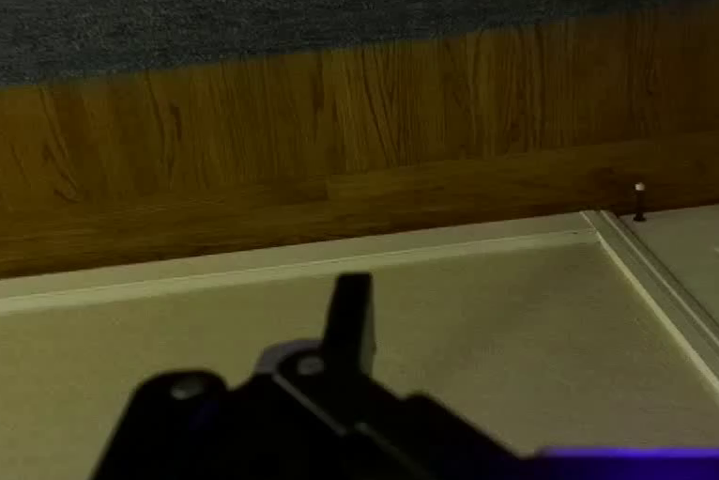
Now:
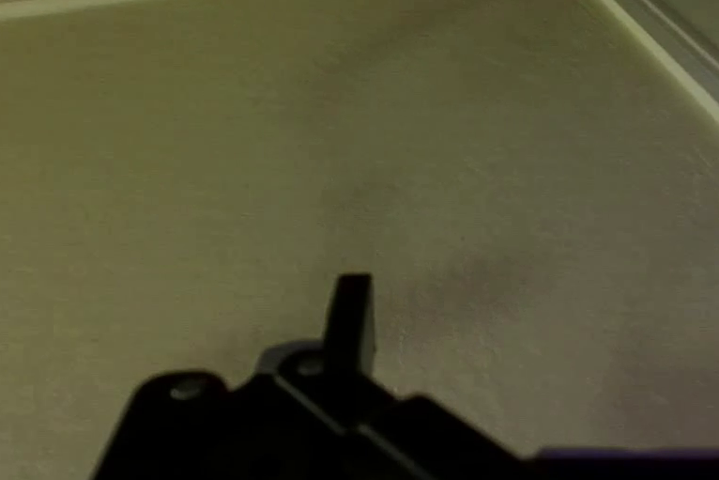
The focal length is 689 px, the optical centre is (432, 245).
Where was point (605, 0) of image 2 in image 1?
[655, 309]
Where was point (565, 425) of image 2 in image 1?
out of view
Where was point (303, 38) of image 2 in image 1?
[388, 341]
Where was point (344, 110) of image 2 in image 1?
hidden
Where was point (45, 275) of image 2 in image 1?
out of view
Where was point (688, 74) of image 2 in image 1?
out of view
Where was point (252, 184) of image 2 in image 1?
out of view
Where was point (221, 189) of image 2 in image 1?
out of view
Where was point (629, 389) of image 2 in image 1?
out of view
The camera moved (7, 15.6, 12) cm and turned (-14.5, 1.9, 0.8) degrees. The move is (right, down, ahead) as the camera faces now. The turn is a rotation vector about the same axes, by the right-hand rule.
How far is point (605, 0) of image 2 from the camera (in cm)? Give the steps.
In image 1: (655, 309)
Lens distortion: small
Corrected for the turn = (655, 309) rotated by (14.5, -1.9, -0.8) degrees = (631, 131)
Parallax in y = 131 - 0 = 131 px
Pixels from centre = 131 - 245 = -114 px
Depth = (focal length * move down - pixels from centre * move ahead) / parallax = (689 * 15.6 - (-114) * 12) / 131 = (10748.4 - (-1368)) / 131 = 12116.4 / 131 = 92.5 cm
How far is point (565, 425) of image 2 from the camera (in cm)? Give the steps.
In image 1: out of view, so can't triangulate
Estimated depth: about 39.5 cm
